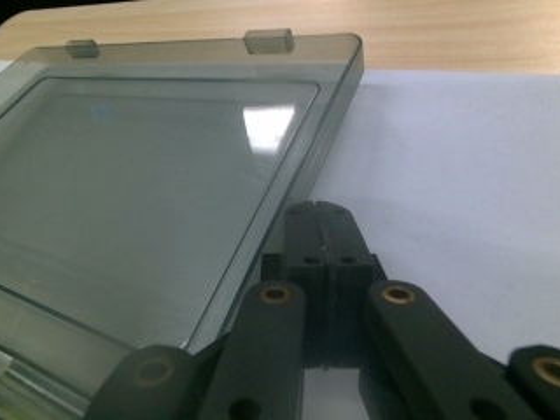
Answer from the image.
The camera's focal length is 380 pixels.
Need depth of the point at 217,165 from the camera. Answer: roughly 5.8 inches
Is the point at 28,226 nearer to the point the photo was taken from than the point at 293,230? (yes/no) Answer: no
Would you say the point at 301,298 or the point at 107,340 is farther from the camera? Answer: the point at 107,340
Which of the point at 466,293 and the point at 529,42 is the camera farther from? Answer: the point at 529,42
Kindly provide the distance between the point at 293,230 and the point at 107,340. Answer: roughly 2.4 inches
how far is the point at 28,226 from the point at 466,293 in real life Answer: roughly 6.7 inches
